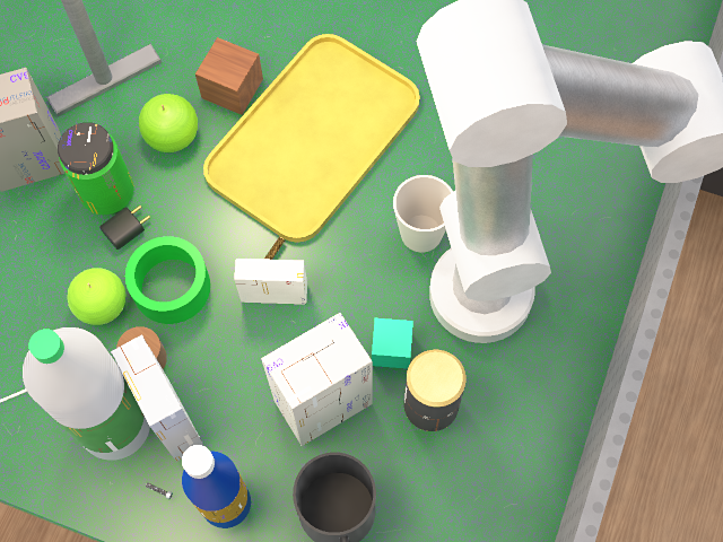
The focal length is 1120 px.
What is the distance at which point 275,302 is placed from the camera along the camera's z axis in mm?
1399

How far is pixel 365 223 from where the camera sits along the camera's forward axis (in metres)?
1.445

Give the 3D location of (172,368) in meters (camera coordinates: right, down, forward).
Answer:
(-0.233, 0.121, 1.374)

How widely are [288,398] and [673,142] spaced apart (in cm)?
46.7

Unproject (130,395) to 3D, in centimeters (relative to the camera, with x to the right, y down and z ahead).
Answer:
(-25.7, 13.9, 123.6)

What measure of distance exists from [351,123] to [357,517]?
523 mm

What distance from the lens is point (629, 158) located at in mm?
1476

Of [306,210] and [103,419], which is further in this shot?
[306,210]

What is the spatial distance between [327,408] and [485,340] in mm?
233

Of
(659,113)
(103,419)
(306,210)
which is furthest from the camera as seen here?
(306,210)

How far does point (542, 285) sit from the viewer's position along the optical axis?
1410 millimetres

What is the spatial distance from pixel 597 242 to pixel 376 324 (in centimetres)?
31.2

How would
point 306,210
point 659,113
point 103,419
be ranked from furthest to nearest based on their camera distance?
point 306,210 → point 103,419 → point 659,113

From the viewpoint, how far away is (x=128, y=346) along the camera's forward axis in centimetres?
120.1

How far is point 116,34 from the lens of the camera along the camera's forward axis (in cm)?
155.7

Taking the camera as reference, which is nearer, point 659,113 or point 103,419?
point 659,113

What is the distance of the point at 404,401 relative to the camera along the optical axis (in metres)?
1.318

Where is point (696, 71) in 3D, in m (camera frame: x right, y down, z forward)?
(0.326, -0.194, 1.093)

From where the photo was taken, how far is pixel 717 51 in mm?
1382

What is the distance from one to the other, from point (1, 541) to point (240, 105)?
1161 millimetres

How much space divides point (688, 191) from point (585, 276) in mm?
200

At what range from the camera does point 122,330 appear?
4.570 feet
